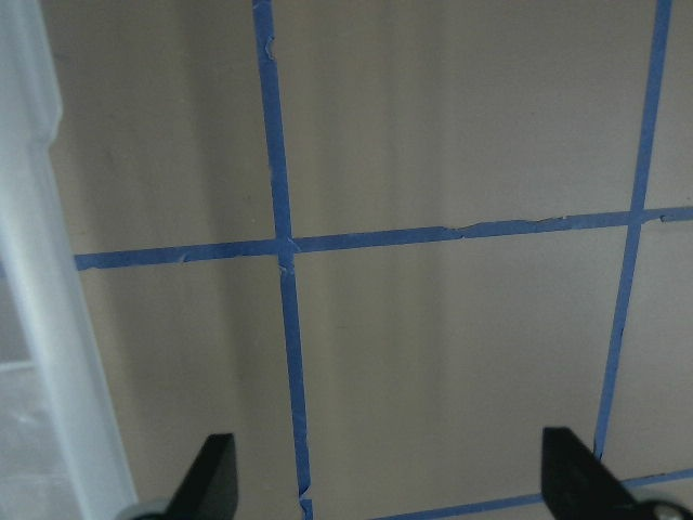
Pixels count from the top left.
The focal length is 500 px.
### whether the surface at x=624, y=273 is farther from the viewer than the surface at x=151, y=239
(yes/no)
yes

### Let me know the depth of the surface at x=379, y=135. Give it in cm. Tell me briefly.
The surface at x=379, y=135 sits about 30.0 centimetres away.

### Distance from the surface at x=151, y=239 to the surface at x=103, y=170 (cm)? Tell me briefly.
Roughly 4.7 centimetres.

